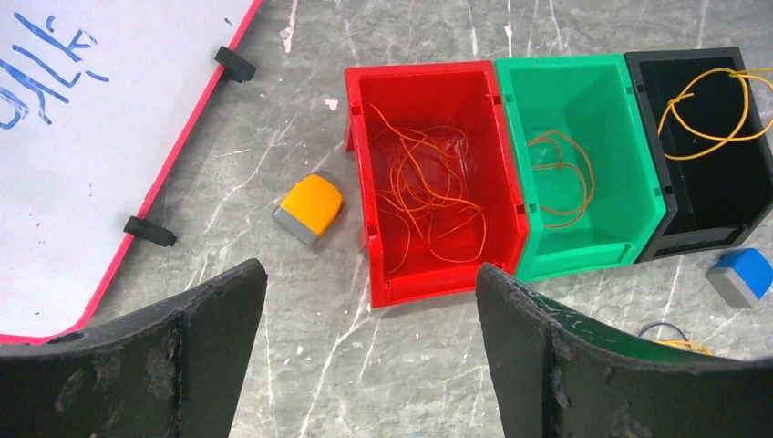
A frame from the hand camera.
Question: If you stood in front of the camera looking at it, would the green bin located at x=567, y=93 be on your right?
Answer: no

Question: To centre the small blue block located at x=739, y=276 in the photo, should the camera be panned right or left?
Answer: right

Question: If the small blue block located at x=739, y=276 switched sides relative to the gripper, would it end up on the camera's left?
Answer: yes

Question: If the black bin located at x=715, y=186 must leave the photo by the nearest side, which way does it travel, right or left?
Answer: right

